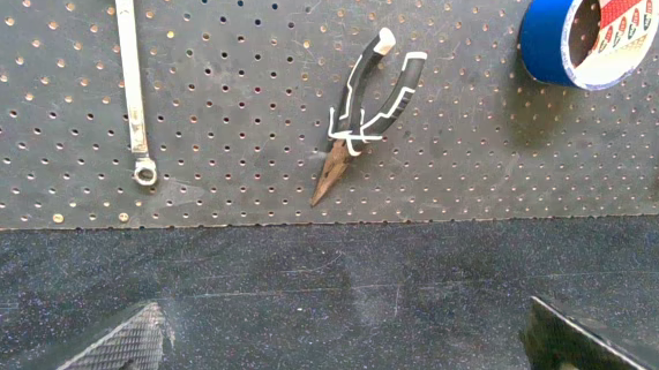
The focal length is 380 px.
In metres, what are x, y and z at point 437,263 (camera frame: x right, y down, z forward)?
(0.100, 0.072, 0.341)

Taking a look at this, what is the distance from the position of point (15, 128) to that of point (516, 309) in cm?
42.1

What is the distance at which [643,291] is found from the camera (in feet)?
1.107

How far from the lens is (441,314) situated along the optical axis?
0.954 feet

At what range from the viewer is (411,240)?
36.6 centimetres

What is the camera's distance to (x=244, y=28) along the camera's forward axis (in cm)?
28.8

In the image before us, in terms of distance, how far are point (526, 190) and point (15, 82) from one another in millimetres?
472

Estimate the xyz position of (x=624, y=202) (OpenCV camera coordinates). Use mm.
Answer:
(353, 21, 439)

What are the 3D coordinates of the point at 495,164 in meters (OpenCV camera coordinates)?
(0.172, -0.022, 0.383)

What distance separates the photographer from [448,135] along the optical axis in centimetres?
35.8

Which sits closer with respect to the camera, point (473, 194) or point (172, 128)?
point (172, 128)

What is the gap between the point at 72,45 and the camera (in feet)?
0.890

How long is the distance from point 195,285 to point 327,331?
10.8 centimetres

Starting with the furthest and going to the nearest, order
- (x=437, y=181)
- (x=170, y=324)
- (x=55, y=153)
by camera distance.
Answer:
1. (x=437, y=181)
2. (x=55, y=153)
3. (x=170, y=324)

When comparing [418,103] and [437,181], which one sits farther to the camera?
[437,181]

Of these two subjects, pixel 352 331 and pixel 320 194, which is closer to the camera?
pixel 352 331

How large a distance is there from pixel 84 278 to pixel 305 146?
202 mm

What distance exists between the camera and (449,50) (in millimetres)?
324

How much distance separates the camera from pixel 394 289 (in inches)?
12.15

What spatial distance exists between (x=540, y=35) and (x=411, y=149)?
0.142m

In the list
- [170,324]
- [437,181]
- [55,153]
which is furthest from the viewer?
[437,181]

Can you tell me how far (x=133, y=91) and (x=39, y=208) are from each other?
0.444 feet

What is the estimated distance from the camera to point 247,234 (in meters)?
0.347
